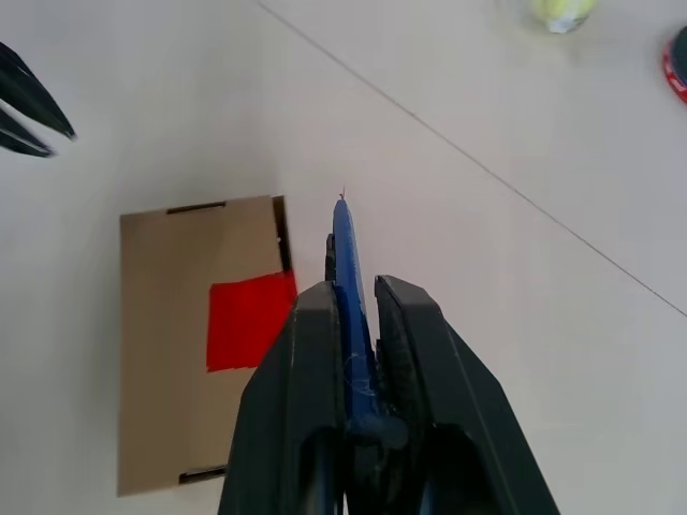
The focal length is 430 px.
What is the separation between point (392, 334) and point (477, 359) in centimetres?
1.5

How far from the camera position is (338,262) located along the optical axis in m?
0.096

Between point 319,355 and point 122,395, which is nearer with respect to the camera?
point 319,355

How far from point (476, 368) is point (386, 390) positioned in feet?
0.048

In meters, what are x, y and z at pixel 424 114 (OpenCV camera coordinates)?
(0.074, -0.120, 0.355)

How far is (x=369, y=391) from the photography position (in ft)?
0.220

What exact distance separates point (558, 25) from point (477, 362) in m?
0.445

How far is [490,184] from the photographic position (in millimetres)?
327

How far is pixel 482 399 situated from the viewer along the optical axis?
2.42 inches

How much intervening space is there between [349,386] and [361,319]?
0.054 ft

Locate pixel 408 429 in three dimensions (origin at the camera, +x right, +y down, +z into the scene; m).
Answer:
(0.010, 0.025, 0.061)

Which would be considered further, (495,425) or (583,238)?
(583,238)

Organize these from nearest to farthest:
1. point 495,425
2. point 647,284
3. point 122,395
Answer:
point 495,425 < point 122,395 < point 647,284

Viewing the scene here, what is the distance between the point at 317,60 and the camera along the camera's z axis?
0.376 meters

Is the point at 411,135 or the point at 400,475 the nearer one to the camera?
the point at 400,475

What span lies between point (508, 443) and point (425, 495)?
0.048 ft

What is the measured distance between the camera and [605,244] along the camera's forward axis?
312 mm

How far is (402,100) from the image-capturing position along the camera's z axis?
14.21 inches

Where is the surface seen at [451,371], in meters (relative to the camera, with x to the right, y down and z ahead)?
(0.017, 0.017, 0.064)

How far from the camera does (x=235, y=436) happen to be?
0.191 feet

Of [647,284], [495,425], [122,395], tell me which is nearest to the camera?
[495,425]

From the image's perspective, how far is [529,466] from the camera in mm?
55
